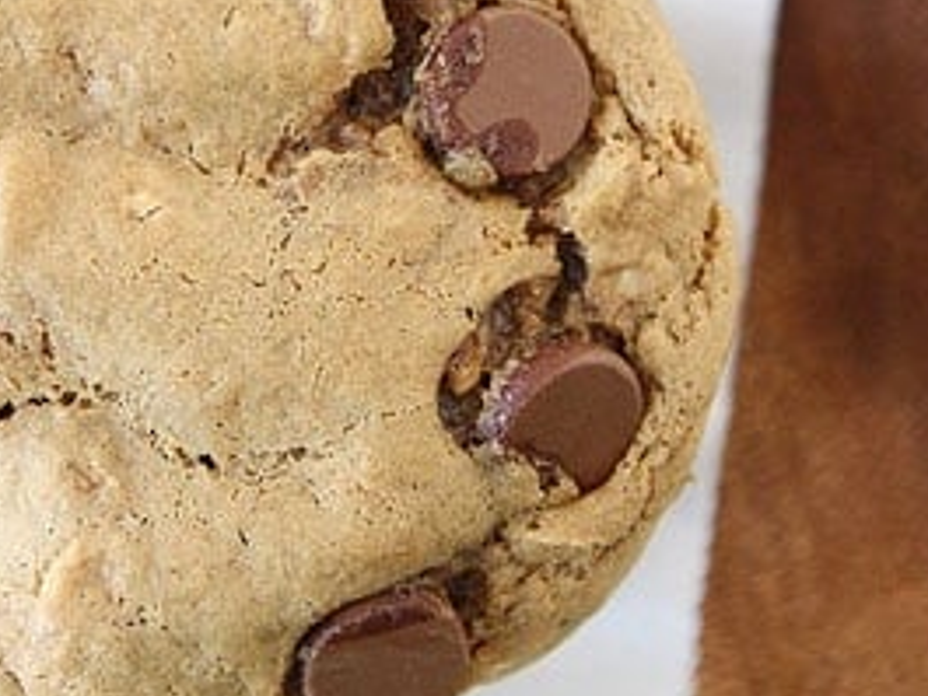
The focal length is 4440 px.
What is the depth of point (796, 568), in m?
0.401
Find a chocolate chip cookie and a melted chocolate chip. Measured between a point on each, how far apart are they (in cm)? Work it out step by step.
Chocolate chip cookie: pixel (197, 250), depth ≈ 35.4 cm
Melted chocolate chip: pixel (502, 96), depth ≈ 35.5 cm
Offset in the image plane ≈ 2.7 cm
Depth offset = 35.5 - 35.4 = 0.1 cm
Distance = √(offset in the image plane² + depth offset²) = √(2.7² + 0.1²) = 2.7 cm
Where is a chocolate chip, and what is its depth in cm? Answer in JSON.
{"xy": [383, 659], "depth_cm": 35.2}
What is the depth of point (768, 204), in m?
0.407
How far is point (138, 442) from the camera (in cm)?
35.4
